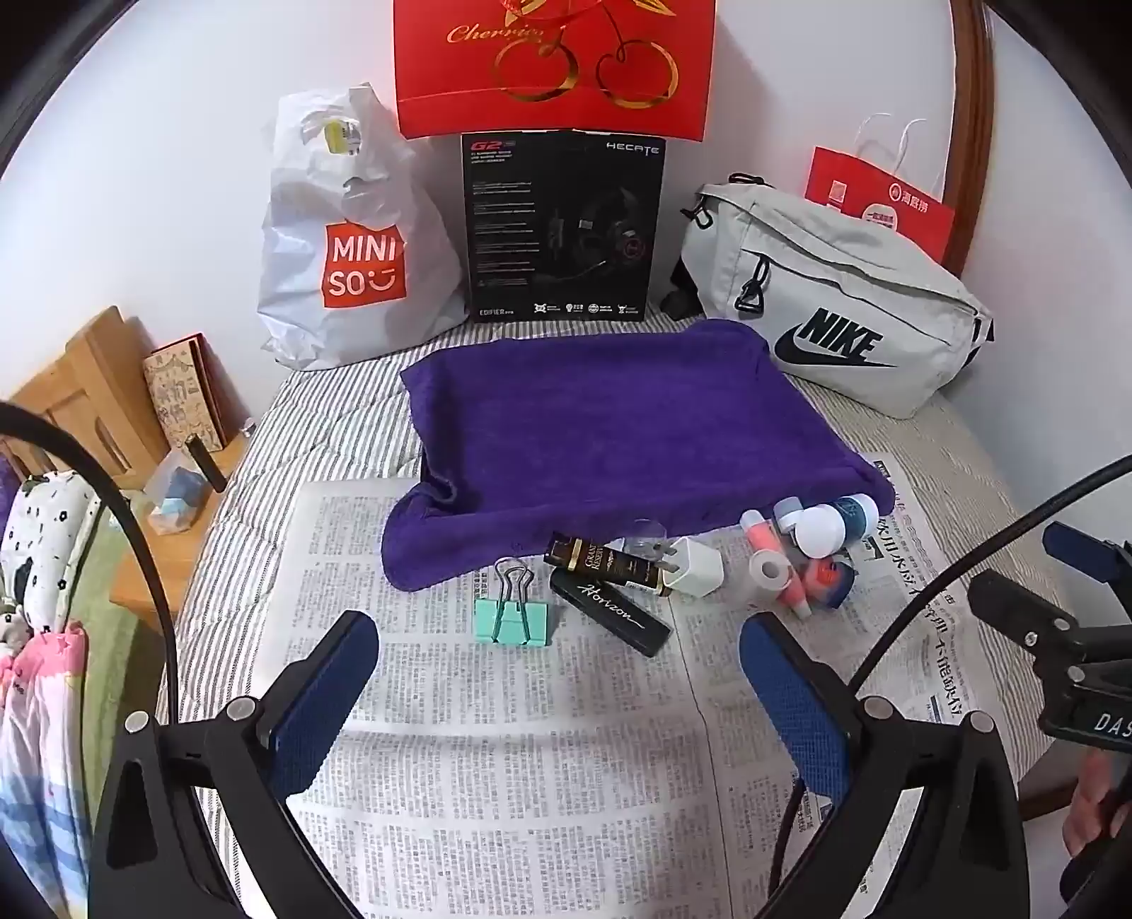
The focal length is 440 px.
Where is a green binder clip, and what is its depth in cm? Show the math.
Location: (513, 620)
Endpoints: (475, 602), (539, 602)
Span in pixels = 539 - 475 = 64 px
Physical span: about 3.6 cm
Depth = focal length * physical span / span in pixels = 440 * 3.6 / 64 = 24.8 cm
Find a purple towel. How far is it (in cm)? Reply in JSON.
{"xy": [591, 435], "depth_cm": 35.4}
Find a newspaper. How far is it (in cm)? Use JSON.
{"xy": [599, 780], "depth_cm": 18.4}
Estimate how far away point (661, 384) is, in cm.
40.3
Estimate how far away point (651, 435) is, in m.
0.35
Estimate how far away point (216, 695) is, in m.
0.20
